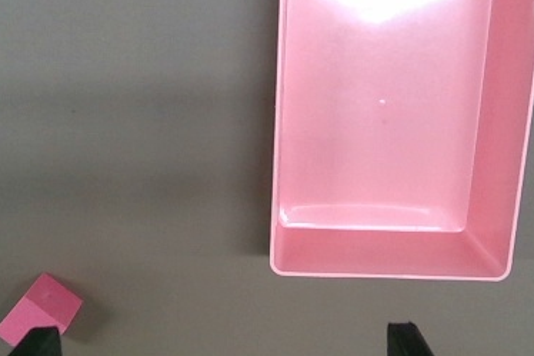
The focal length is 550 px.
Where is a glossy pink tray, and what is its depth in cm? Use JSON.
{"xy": [409, 43], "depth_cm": 60.0}
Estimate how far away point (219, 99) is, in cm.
61.7
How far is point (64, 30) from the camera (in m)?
0.60
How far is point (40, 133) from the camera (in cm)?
62.7
